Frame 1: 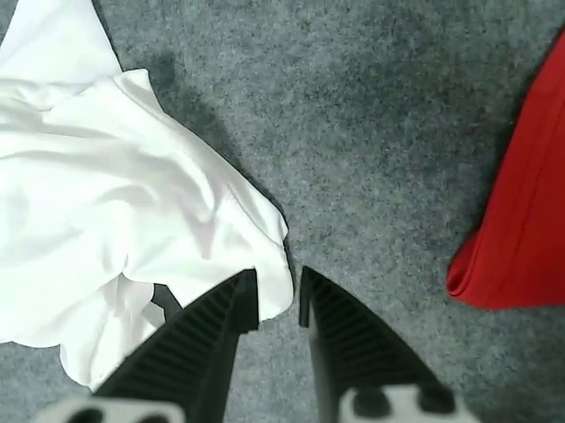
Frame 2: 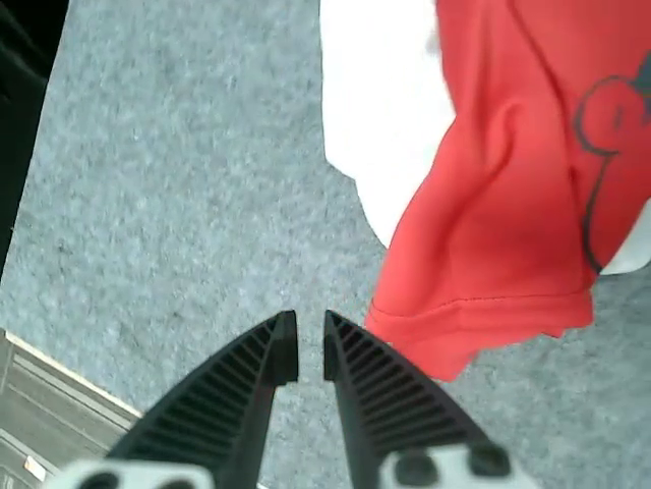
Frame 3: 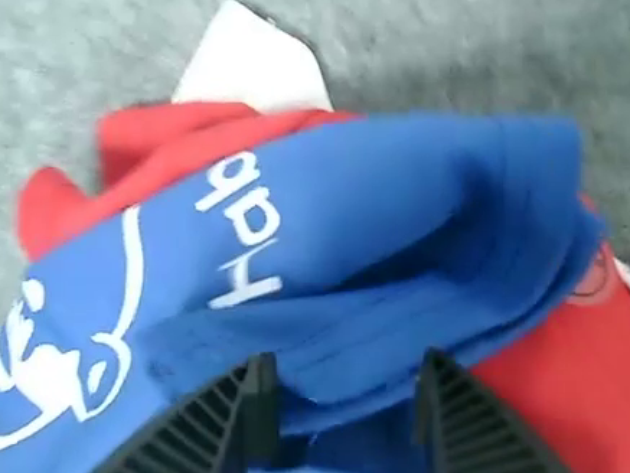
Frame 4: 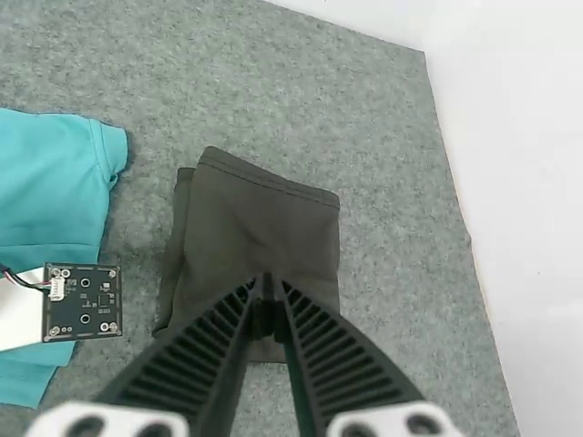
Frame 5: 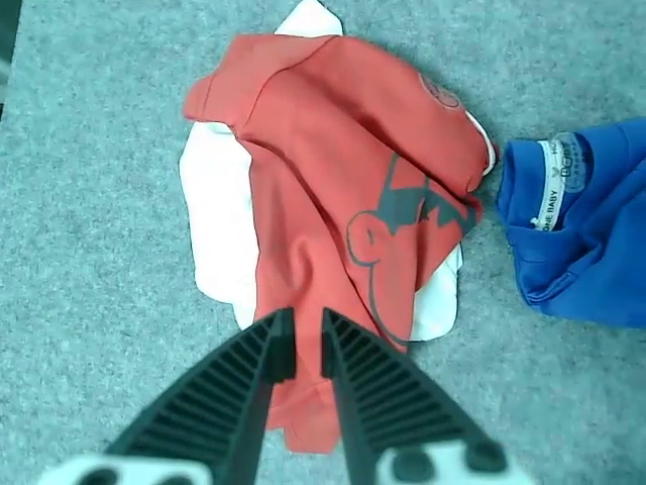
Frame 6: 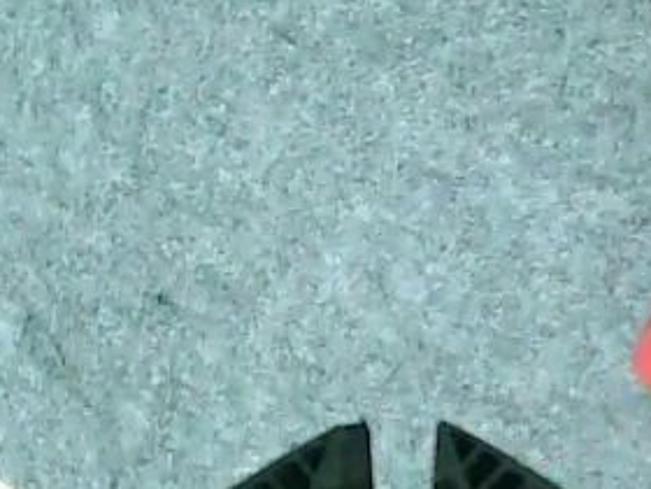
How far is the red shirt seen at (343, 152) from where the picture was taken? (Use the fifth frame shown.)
9.5 in
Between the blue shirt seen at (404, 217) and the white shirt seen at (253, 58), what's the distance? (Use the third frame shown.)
3.7 in
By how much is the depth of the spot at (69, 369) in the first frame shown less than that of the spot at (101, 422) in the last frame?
4.0 in
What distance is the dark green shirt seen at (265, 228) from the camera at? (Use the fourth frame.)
15.0 in
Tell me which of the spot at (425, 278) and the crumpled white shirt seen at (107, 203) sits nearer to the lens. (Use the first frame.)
the crumpled white shirt seen at (107, 203)
